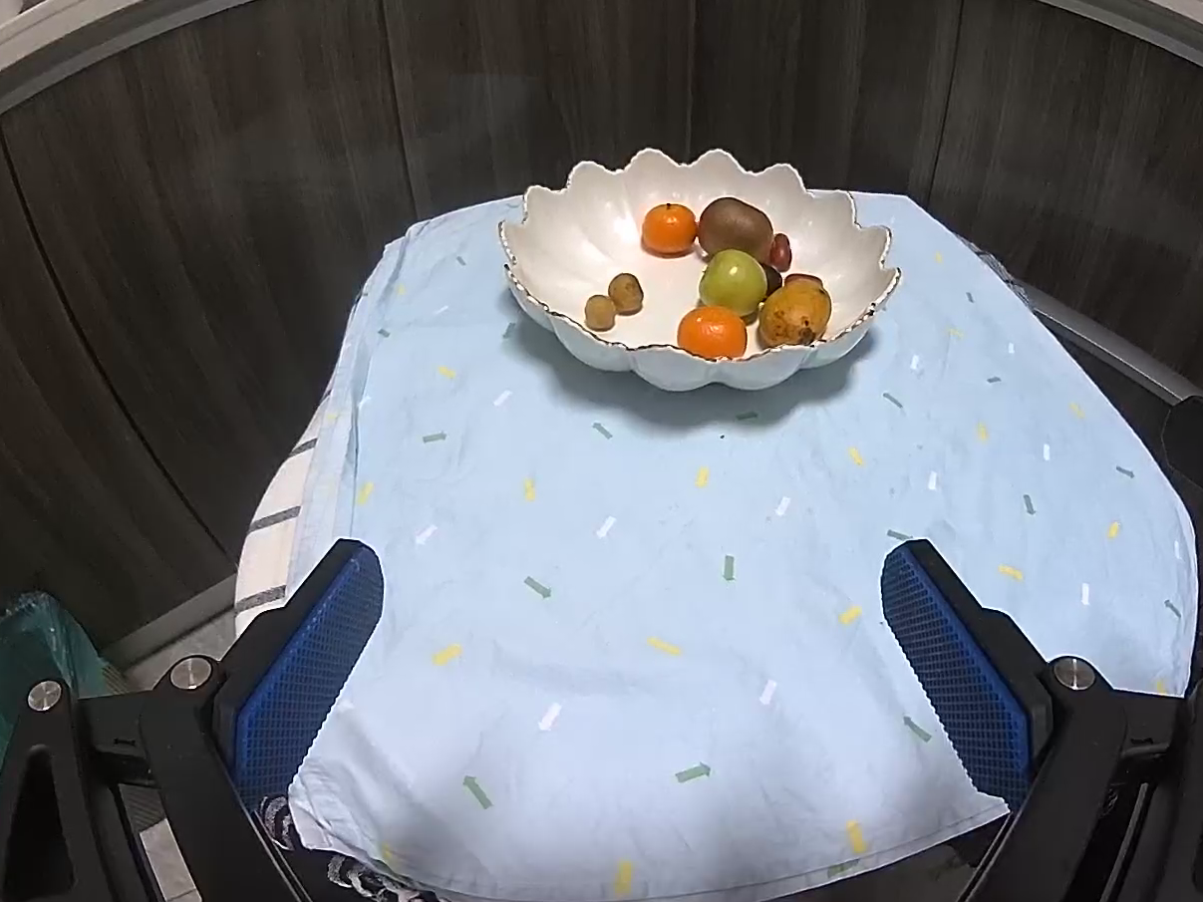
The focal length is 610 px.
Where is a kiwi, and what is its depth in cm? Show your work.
Position in the image: (730, 225)
Endpoints: (697, 223), (774, 233)
Apparent span = sqrt((774 - 697)^2 + (233 - 223)^2) = 78 px
Actual span ≈ 6.1 cm
Distance = focal length * actual span / apparent span = 610 * 6.1 / 78 = 47.7 cm
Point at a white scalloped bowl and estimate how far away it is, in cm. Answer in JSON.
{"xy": [575, 239], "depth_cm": 48.8}
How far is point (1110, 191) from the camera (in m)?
0.448
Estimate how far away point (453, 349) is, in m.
0.420
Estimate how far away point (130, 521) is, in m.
0.532
